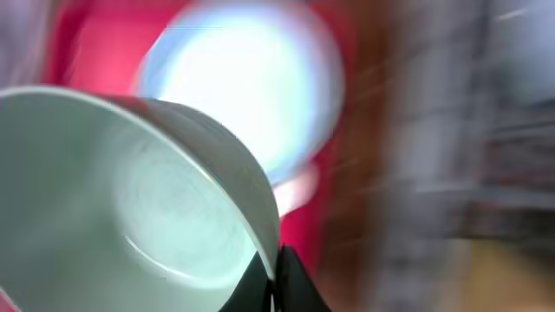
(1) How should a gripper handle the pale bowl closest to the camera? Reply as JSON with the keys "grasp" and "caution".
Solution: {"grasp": "pinch the rim with one finger inside and one outside", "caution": "grip gently and keep it level if anything is in it"}
(2) What's the depth to the bowl near column 130, row 199? (Unit: millimeters)
Solution: 134
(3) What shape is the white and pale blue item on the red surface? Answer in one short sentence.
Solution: It is round.
(4) Could you estimate how far the spot at column 331, row 126 is from the camera? (Unit: millimeters)
Solution: 266
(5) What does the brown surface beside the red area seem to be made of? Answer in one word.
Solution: Wood
